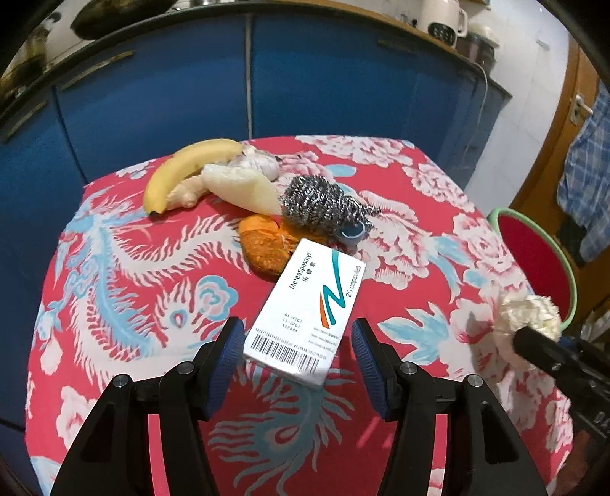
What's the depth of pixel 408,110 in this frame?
That's 53.7 centimeters.
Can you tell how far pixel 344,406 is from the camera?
Somewhere near 11.8 centimeters.
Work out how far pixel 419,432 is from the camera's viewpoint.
About 4.5 centimeters from the camera.
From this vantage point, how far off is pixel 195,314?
Estimated at 14.9 centimeters.
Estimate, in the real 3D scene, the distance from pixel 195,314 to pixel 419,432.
I get 14.8 centimeters.
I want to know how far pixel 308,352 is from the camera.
12.5 centimeters from the camera.
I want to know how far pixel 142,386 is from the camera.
Roughly 6.4 centimeters from the viewpoint.
